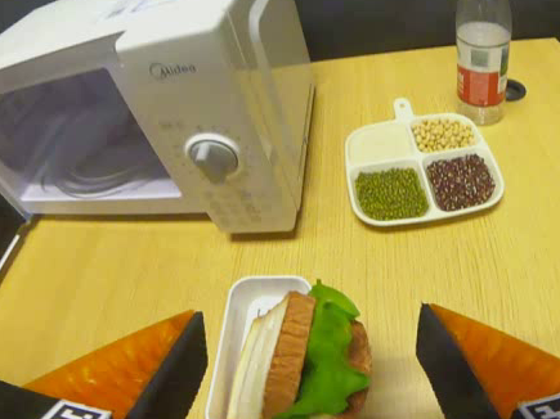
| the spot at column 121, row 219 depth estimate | 50 cm |
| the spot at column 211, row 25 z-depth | 23 cm |
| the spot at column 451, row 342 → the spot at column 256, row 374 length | 11 cm |
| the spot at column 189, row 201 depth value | 44 cm |
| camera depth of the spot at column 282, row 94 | 37 cm |
